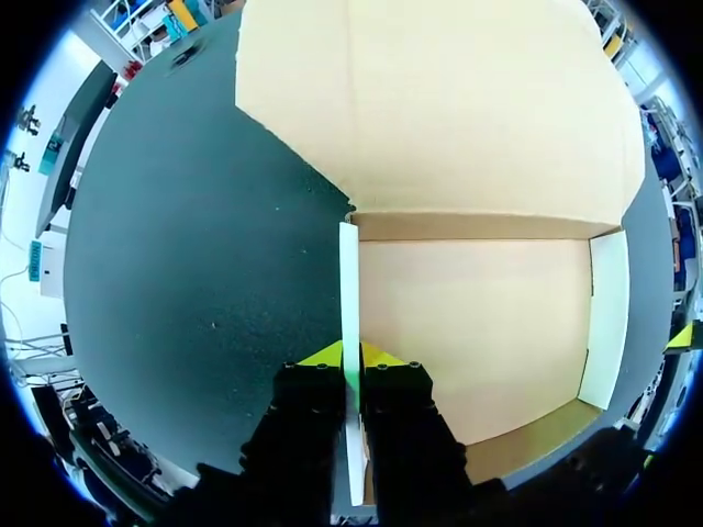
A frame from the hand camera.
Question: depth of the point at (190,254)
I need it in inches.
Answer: 5.2

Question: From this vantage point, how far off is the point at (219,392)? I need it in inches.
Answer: 4.7

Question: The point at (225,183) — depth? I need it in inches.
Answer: 5.3

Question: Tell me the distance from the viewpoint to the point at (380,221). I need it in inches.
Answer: 4.5

